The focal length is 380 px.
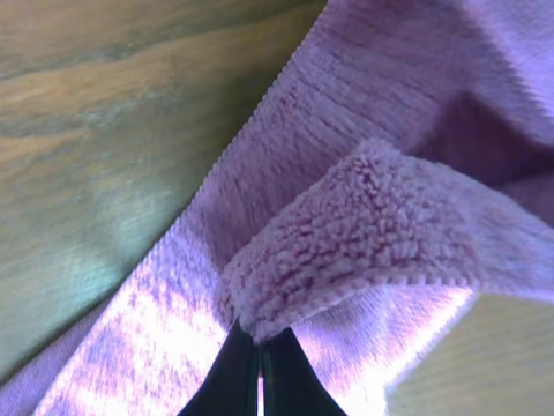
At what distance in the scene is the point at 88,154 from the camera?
12.7cm

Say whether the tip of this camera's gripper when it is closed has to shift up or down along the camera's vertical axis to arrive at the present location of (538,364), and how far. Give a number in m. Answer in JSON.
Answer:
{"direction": "down", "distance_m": 0.026}

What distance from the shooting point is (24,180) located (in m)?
0.127

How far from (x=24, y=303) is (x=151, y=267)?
5.2 cm

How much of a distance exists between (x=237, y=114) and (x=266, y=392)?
0.300 feet

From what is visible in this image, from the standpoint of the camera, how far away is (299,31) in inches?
4.86

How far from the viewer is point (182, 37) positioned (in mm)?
122

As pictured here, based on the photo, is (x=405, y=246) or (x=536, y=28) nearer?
(x=405, y=246)

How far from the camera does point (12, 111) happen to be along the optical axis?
4.84 inches

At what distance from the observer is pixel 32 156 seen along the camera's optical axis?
12.6 centimetres

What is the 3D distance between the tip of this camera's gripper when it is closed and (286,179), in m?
0.051

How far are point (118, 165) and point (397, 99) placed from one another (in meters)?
0.094

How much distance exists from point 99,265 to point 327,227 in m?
0.091

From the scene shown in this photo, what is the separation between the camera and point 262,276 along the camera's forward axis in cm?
9.0

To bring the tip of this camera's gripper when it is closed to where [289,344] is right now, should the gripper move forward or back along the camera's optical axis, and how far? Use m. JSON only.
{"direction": "back", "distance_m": 0.018}

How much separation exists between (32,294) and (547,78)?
0.186 meters

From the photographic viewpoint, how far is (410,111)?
112mm

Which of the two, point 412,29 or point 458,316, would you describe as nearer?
point 412,29

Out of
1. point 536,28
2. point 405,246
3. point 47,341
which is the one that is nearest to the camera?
point 405,246

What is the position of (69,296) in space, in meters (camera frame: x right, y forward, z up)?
(-0.078, 0.136, -0.033)

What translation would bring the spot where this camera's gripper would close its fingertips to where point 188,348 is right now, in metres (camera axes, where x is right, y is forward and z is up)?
(-0.026, 0.038, -0.016)

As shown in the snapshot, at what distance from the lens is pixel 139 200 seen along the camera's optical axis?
131 millimetres

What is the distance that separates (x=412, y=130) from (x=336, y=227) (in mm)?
45

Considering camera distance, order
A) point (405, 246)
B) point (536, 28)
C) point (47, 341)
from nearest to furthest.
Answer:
1. point (405, 246)
2. point (536, 28)
3. point (47, 341)

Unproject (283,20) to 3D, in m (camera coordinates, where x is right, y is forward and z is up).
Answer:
(0.002, 0.123, 0.062)

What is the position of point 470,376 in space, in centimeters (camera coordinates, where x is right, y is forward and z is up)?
(7.5, 15.0, -6.6)

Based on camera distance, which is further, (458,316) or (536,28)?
(458,316)
